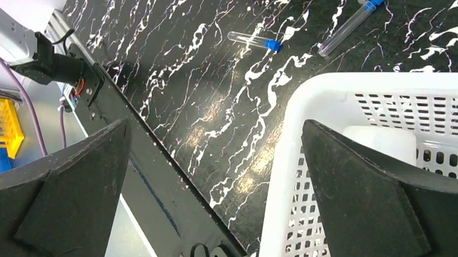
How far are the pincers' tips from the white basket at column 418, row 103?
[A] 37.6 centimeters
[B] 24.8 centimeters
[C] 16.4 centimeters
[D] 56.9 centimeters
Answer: C
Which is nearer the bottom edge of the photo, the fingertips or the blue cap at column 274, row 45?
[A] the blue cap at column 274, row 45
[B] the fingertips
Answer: B
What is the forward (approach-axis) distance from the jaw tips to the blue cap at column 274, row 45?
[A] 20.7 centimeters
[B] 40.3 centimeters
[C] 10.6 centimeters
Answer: A
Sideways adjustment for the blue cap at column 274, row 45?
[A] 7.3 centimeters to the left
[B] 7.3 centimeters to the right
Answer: B
